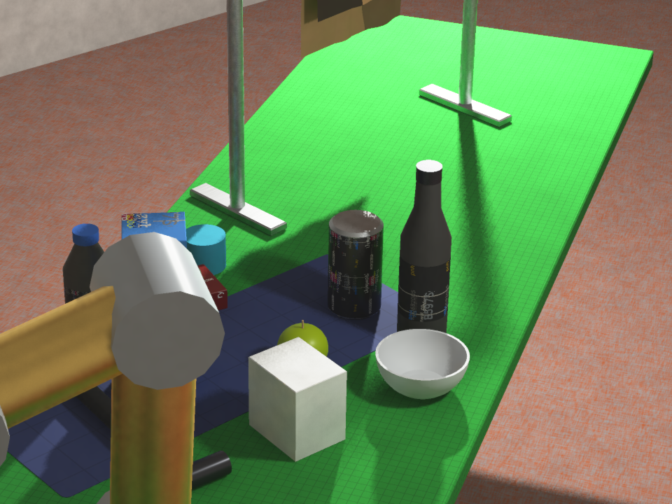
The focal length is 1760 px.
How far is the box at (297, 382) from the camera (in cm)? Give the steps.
Real span ~ 13.7 cm
Opposite edges: (297, 337), (297, 460)
Span in pixels = 460 - 337 = 123 px
Depth = focal length * real span / span in pixels = 1760 * 13.7 / 123 = 196.0 cm
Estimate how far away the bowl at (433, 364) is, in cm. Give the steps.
Real span ~ 10.8 cm
Opposite edges: (377, 364), (467, 364)
Span in pixels = 467 - 377 = 90 px
Depth = focal length * real span / span in pixels = 1760 * 10.8 / 90 = 211.2 cm
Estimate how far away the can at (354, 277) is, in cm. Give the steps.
Real span ~ 13.3 cm
Opposite edges: (354, 319), (356, 210)
Span in pixels = sqrt((356 - 354)**2 + (319 - 210)**2) = 109 px
Depth = focal length * real span / span in pixels = 1760 * 13.3 / 109 = 214.8 cm
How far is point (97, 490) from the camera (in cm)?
185.8
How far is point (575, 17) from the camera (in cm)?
518.1
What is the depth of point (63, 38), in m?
4.839
